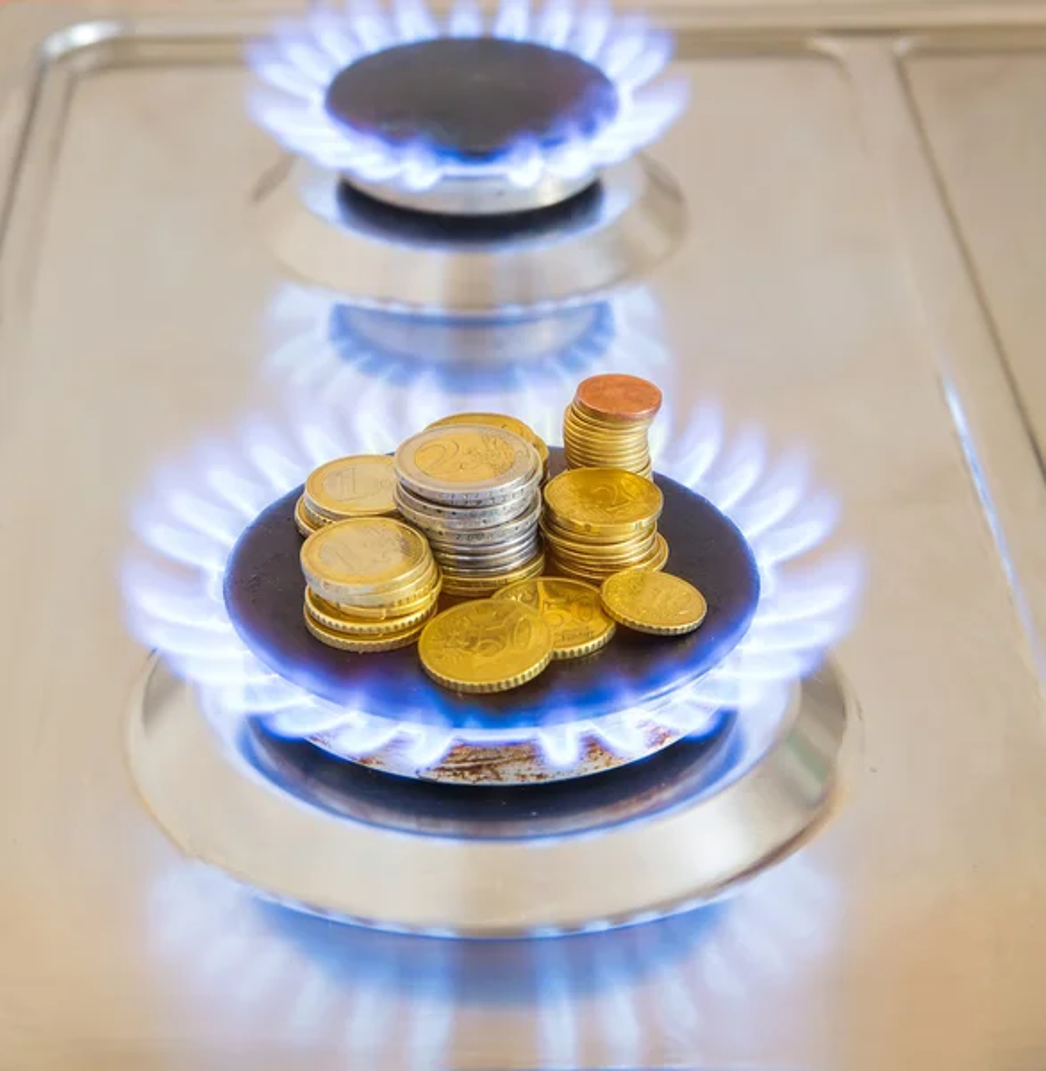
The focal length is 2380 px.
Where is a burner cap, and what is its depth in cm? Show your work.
Pixel: (472, 95)
Endpoints: (329, 95), (614, 99)
Apparent span = sqrt((614 - 329)^2 + (99 - 95)^2) = 285 px
Real span: about 6.8 cm
Distance from the camera = focal length * real span / apparent span = 2380 * 6.8 / 285 = 56.8 cm
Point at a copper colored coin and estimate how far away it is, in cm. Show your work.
Pixel: (618, 397)
Endpoints: (577, 393), (659, 400)
Apparent span = sqrt((659 - 577)^2 + (400 - 393)^2) = 82 px
Real span: about 1.6 cm
Distance from the camera = focal length * real span / apparent span = 2380 * 1.6 / 82 = 46.4 cm
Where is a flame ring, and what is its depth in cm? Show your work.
Pixel: (281, 461)
Endpoints: (125, 589), (854, 595)
Apparent span = sqrt((854 - 125)^2 + (595 - 589)^2) = 729 px
Real span: about 14.2 cm
Distance from the camera = focal length * real span / apparent span = 2380 * 14.2 / 729 = 46.4 cm
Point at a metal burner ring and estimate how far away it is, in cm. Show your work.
Pixel: (488, 868)
Endpoints: (161, 825), (809, 830)
Apparent span = sqrt((809 - 161)^2 + (830 - 825)^2) = 648 px
Real span: about 11.0 cm
Distance from the camera = focal length * real span / apparent span = 2380 * 11.0 / 648 = 40.4 cm
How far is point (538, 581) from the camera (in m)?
0.429
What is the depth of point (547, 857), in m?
0.402
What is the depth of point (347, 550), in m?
0.419
